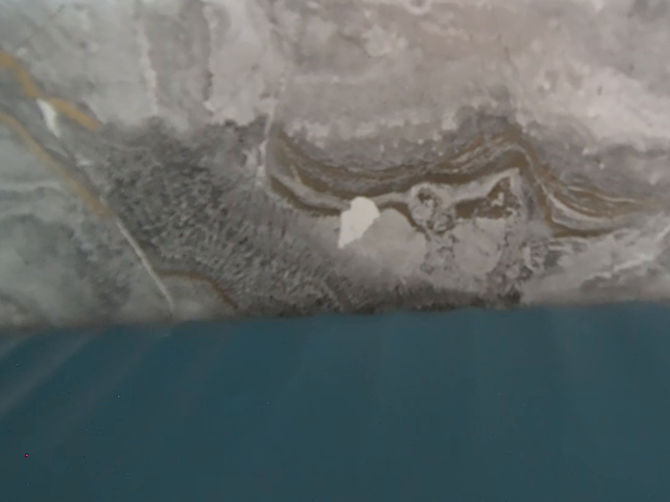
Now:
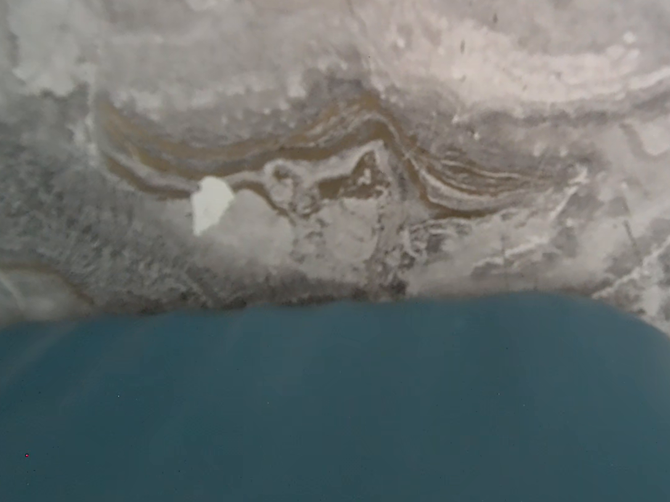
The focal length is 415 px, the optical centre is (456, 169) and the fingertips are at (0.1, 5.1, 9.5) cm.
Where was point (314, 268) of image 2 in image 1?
[440, 279]
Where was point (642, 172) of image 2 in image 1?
out of view
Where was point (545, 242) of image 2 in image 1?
[650, 259]
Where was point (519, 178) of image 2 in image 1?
[635, 203]
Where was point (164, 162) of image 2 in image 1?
[322, 183]
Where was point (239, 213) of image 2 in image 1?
[381, 229]
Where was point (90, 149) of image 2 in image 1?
[259, 171]
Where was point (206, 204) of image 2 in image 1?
[353, 221]
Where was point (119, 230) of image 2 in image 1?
[272, 242]
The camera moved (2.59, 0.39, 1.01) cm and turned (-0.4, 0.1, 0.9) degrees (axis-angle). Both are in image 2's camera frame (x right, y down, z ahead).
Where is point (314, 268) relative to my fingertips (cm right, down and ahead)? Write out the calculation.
Match in image 1: (440, 279)
Lens distortion: small
Corrected for the turn = (440, 279) rotated by (0.4, -0.1, -0.9) degrees = (441, 276)
Parallax in x = 441 - 314 = 127 px
Pixels from centre = 441 - 456 = -15 px
Depth = (focal length × move right - pixels from centre × move ahead) / parallax = (415 × 2.59 - (-15) × 1.01) / 127 = (1074.85 - (-15.15)) / 127 = 1090 / 127 = 8.6 cm
Right of the camera ≈ -2.9 cm
Down from the camera ≈ 1.9 cm
From the fingertips = (right, down, depth) - fingertips = (-2.9, 1.9, 8.6) - (0.1, 5.1, 9.5) = (-3.0, -3.2, -0.9) cm
Between the fingers? no
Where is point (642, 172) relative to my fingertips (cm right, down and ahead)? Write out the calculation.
Match in image 1: out of view, so can't triangulate
Depth by eye ≈ 7.7 cm
Right of the camera = (x - centre x) × depth / focal length = (642 - 456) × 7.7 / 415 = 3.5 cm
Down from the camera = (y - centre y) × depth / focal length = (172 - 169) × 7.7 / 415 = 0.1 cm
From the fingertips = (right, down, depth) - fingertips = (3.5, 0.1, 7.7) - (0.1, 5.1, 9.5) = (3.4, -5.0, -1.8) cm
Between the fingers? no
